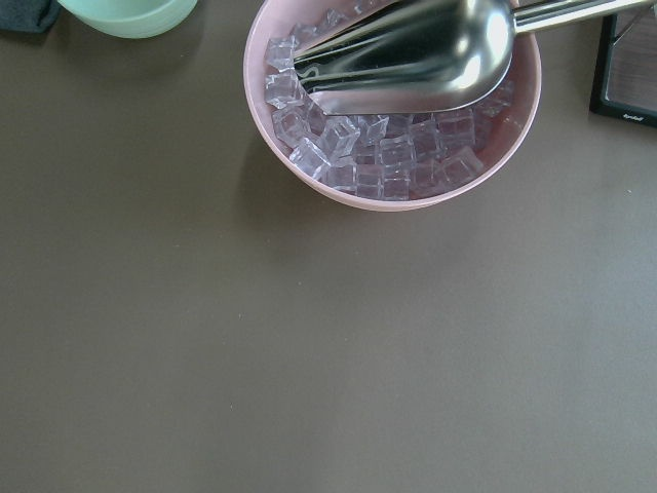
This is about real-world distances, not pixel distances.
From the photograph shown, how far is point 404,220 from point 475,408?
157 mm

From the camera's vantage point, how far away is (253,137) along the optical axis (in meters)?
0.410

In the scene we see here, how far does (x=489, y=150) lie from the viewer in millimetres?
334

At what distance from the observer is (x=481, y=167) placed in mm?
322

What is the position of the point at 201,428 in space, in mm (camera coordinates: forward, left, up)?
(362, 98, -140)

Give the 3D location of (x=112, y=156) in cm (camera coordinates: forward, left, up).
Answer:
(40.7, 18.7, 7.6)

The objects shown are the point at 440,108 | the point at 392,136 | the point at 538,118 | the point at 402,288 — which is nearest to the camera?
the point at 440,108

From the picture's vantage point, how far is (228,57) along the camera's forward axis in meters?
0.427

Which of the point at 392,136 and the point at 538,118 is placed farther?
the point at 538,118

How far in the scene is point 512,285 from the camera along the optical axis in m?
0.384

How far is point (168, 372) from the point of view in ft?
1.215

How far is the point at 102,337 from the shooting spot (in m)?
0.376

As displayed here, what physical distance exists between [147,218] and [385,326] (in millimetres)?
216

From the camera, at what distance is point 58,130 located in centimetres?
41.2

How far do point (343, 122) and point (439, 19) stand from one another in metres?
0.091

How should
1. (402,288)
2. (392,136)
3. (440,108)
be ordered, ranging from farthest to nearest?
(402,288)
(392,136)
(440,108)

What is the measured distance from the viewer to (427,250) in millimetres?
390

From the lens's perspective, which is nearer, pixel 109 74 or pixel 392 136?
pixel 392 136

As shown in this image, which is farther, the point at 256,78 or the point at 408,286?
the point at 408,286

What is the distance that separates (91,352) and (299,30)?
0.295m

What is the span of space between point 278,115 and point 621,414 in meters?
0.343

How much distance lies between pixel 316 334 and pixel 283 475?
0.106m

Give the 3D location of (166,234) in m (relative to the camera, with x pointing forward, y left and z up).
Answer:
(0.393, 0.135, 0.009)
